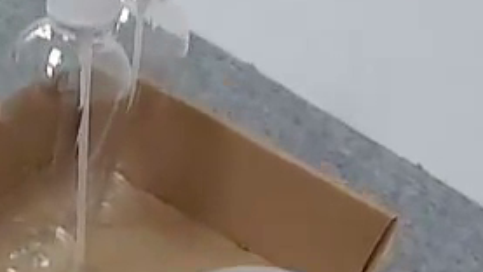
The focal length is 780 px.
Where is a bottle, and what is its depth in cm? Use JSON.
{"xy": [67, 82], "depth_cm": 26.4}
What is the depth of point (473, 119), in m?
0.46
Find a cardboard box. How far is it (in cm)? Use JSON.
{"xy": [210, 199], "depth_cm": 36.4}
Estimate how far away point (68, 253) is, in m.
0.33
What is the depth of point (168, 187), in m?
0.37
